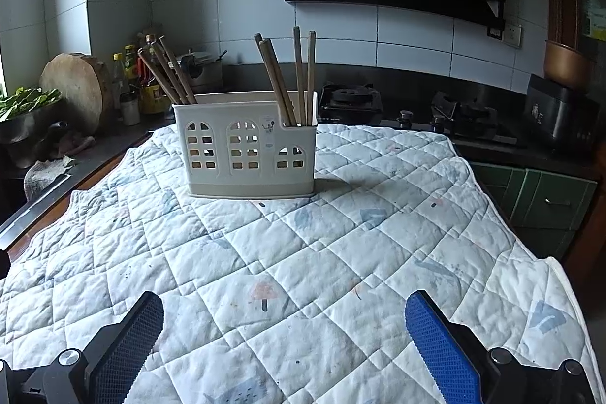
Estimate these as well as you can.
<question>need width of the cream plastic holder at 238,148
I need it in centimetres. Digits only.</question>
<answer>18.4</answer>
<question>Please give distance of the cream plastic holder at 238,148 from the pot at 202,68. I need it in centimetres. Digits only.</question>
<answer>77.4</answer>
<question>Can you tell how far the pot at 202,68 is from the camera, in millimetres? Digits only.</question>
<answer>994</answer>
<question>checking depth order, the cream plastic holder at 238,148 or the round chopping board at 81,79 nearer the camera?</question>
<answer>cream plastic holder</answer>
